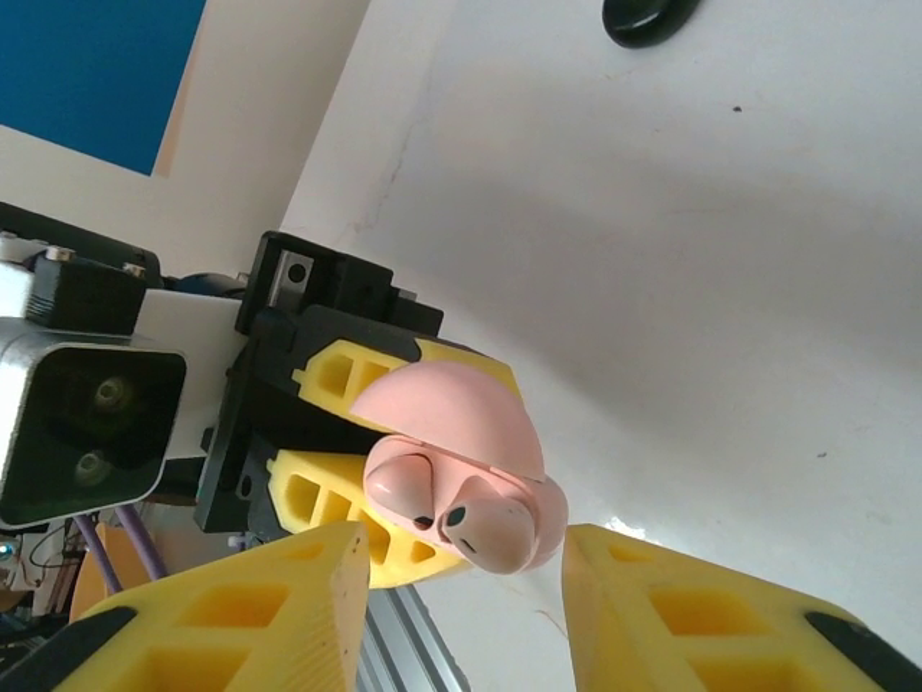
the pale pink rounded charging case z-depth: 11.0 cm
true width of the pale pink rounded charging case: 3.6 cm
